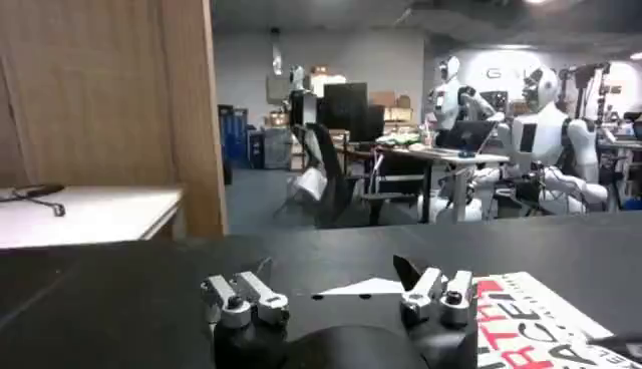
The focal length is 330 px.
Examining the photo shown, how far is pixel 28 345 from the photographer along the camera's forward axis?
32.5 cm

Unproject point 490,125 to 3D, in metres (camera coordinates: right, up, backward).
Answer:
(0.990, 0.340, -1.905)

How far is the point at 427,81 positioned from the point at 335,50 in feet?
6.406

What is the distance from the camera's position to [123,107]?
1283 mm

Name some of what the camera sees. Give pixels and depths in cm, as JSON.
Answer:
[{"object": "T-shirt", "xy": [532, 322], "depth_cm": 32.6}]

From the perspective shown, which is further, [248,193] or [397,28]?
[397,28]

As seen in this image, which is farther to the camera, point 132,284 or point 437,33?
point 437,33

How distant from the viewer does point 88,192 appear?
107.0cm

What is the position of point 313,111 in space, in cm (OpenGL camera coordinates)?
(-5.3, 72.8, -331.3)

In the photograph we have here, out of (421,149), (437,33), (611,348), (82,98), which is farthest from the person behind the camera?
(437,33)

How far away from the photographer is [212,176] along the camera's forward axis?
1066 mm

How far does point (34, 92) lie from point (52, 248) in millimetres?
920

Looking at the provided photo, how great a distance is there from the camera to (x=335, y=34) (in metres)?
6.656

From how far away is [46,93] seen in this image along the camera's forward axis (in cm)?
117.7

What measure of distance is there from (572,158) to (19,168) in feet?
8.527

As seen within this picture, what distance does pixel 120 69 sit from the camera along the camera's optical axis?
4.090 ft

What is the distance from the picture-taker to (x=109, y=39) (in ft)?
3.970

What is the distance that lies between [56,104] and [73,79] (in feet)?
0.361
